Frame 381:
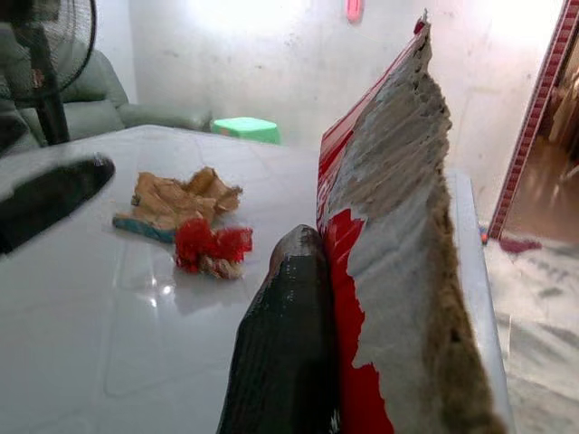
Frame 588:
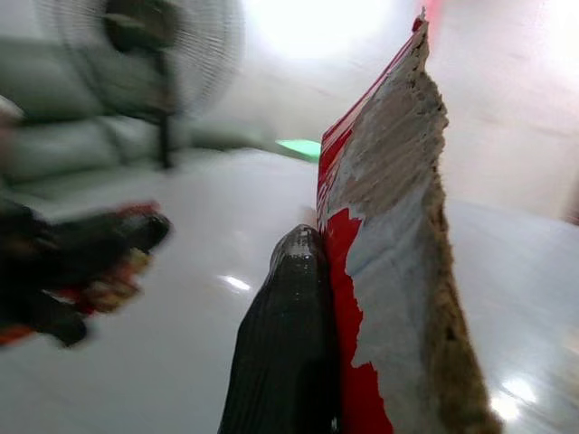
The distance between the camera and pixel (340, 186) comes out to 89 mm.
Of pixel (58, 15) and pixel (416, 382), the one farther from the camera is pixel (58, 15).
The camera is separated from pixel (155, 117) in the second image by 924 mm.
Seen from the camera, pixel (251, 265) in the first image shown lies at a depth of 370 mm.
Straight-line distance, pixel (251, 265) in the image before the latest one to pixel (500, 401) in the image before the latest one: 230 mm.
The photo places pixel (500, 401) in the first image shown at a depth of 242 mm.
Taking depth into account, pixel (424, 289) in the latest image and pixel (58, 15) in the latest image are 1016 mm apart.
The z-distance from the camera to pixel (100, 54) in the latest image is 808 mm.
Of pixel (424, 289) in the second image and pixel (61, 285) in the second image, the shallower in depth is pixel (424, 289) in the second image.
